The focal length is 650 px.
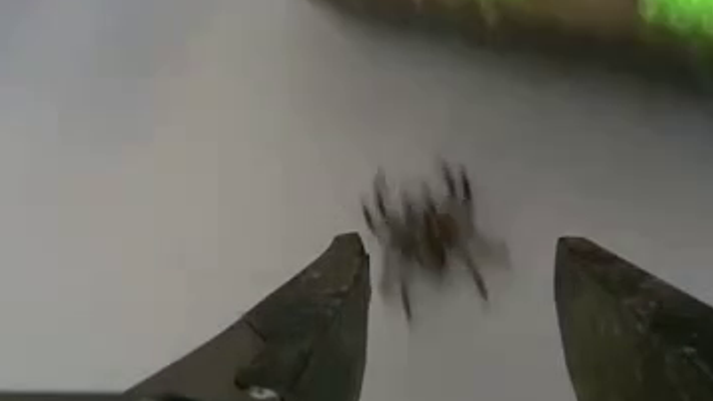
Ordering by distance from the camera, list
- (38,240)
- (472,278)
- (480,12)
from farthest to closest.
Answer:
(38,240) → (472,278) → (480,12)

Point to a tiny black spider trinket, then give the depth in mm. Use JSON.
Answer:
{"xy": [426, 224], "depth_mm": 147}

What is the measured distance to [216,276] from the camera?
15.7cm

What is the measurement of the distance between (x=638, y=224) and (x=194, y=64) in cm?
11.5

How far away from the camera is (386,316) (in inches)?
5.76

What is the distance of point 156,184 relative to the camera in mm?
165

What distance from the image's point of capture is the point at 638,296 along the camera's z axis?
0.079 metres

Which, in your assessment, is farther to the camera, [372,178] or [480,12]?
[372,178]

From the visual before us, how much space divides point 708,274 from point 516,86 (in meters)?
0.057

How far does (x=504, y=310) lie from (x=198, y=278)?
72 mm

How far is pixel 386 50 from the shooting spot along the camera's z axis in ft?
0.512

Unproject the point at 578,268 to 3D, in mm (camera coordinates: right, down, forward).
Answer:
(31, 10, 91)

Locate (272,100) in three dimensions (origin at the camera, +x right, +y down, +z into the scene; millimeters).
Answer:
(-21, -25, 161)

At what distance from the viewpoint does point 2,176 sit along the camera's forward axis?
0.579 ft

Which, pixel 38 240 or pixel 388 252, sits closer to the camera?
pixel 388 252

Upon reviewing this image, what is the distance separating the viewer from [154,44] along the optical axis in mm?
172

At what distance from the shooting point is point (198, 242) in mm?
160

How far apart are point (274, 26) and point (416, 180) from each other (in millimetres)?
55
